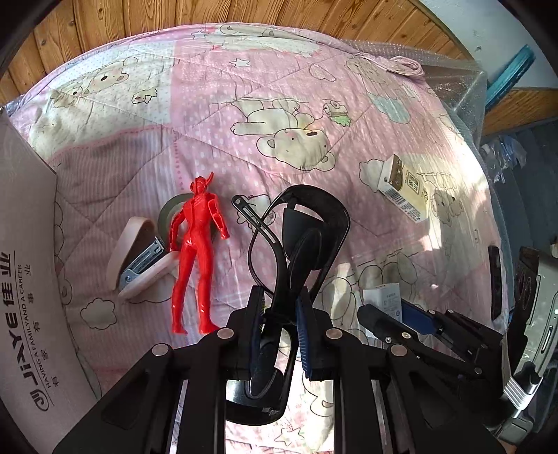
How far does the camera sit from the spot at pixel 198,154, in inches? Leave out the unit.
6.9

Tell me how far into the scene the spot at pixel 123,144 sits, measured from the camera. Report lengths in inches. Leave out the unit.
6.2

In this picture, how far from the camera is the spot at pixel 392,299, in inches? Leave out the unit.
6.1

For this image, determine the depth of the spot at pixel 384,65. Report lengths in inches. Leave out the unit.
13.5

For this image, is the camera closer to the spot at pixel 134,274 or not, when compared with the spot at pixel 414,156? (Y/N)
Y

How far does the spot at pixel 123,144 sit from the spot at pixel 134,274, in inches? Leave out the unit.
5.3

